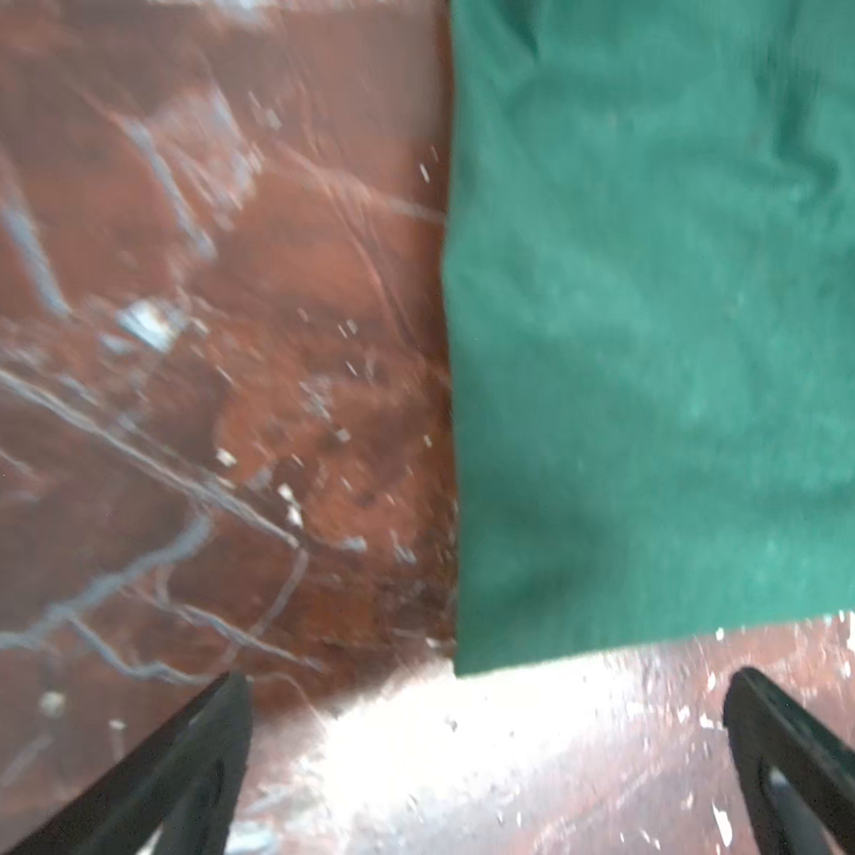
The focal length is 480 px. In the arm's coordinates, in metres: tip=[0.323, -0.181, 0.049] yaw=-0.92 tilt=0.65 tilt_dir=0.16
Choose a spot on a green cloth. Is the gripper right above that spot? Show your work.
Green cloth: at (775, 420)
Where the gripper would land: (438, 639)
Error right in the picture ≈ 0.105 m
Error up in the picture ≈ 0.057 m
Picture right, in the arm's axes = (cos(yaw), sin(yaw)) = (cos(-0.92), sin(-0.92)) = (0.606, -0.796)
Picture up, in the arm's axes = (-sin(yaw), cos(yaw)) = (0.796, 0.606)
Move = error right * picture right + error up * picture up = 0.105 * (0.606, -0.796) + 0.057 * (0.796, 0.606) = (0.109, -0.049) m
Goal = tip + move = (0.323, -0.181) + (0.109, -0.049) = (0.432, -0.230) m
Length of the move = sqrt(0.109^2 + (-0.049)^2) = 0.120 m
Lined up (within 0.02 m)? 0.120 >= 0.02, so no
